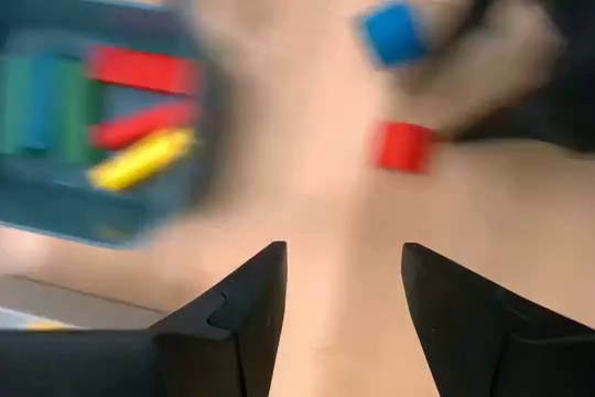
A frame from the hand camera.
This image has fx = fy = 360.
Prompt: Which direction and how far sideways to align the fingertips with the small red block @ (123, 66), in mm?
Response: 146 mm left

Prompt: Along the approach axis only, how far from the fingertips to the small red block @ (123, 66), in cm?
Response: 17.6 cm

